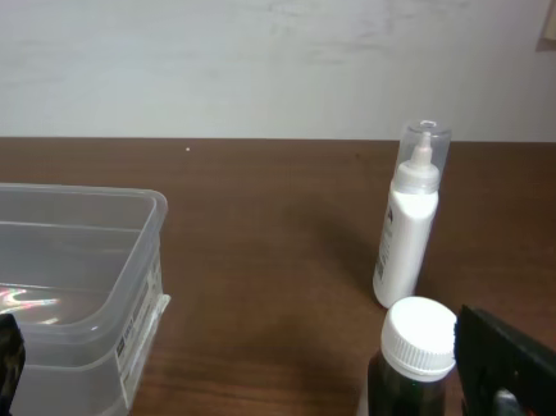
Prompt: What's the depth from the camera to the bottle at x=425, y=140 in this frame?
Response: The distance between the lens and the bottle at x=425, y=140 is 276 millimetres.

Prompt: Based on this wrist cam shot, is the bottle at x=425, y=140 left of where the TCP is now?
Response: Nope.

